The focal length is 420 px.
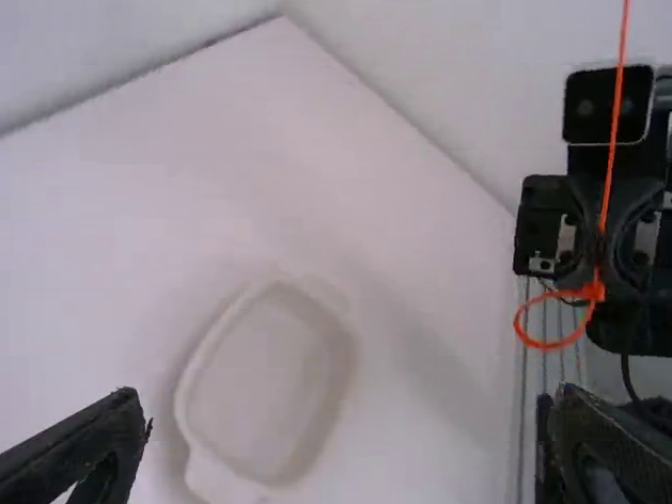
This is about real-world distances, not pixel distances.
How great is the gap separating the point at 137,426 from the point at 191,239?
0.377 meters

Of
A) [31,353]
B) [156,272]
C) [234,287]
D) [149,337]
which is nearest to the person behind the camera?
[31,353]

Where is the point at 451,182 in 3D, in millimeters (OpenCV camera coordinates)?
(234, -142, 842)

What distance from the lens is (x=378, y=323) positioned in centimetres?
52.9

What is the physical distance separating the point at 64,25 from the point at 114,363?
0.318 metres

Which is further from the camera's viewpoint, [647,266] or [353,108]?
[353,108]

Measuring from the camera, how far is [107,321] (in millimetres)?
361

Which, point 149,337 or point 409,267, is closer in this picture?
point 149,337

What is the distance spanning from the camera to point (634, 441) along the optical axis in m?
0.066

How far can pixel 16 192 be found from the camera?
1.243 ft

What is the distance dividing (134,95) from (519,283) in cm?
68.6

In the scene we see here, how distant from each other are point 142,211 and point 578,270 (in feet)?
1.309

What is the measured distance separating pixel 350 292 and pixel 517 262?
283mm

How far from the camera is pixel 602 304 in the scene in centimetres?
31.3

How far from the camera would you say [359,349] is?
0.436 meters

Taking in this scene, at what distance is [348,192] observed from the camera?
0.639 metres

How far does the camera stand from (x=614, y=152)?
9.23 inches

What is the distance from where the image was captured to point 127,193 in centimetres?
43.7

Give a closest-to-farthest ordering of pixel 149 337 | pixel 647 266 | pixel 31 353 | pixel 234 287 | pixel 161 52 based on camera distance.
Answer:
pixel 647 266, pixel 31 353, pixel 149 337, pixel 234 287, pixel 161 52

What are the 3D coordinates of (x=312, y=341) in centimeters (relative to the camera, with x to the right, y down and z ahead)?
(-2.6, 9.8, 45.7)

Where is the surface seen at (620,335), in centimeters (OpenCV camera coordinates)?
(21.9, 6.5, 31.3)

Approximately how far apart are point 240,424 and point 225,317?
0.096 metres

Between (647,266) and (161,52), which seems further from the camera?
(161,52)
